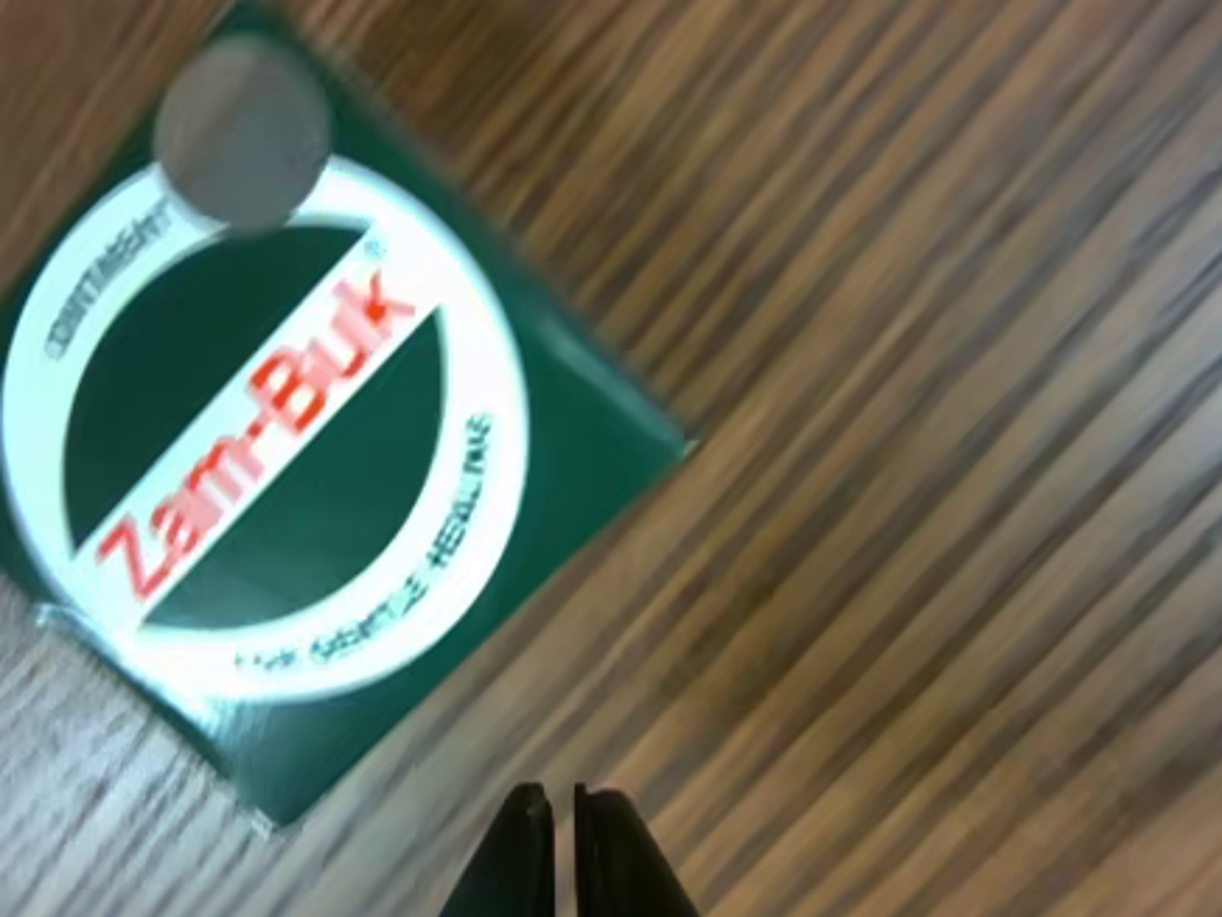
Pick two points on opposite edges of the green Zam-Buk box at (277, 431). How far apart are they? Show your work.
Physical span ≈ 6.0 cm
Endpoints: (68, 222), (484, 638)
Span in the image = √((484 - 68)² + (638 - 222)²) = 588 px
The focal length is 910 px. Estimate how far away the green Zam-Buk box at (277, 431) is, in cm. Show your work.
Depth = focal length × physical span / span in the image = 910 × 6.0 / 588 = 9.3 cm
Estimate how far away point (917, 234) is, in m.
0.105
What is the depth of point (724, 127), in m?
0.105
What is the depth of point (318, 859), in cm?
12.9
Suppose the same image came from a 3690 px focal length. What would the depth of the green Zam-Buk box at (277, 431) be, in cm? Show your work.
Depth = focal length × physical span / span in the image = 3690 × 6.0 / 588 = 37.7 cm
